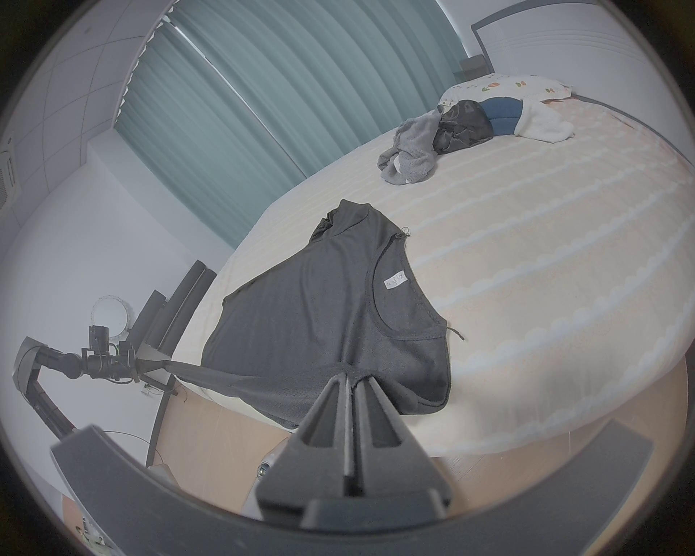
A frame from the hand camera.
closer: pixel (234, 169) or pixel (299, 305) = pixel (299, 305)
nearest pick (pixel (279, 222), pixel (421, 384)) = pixel (421, 384)
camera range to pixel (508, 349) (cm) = 13.1
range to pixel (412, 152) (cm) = 37.0
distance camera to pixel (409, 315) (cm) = 21.3
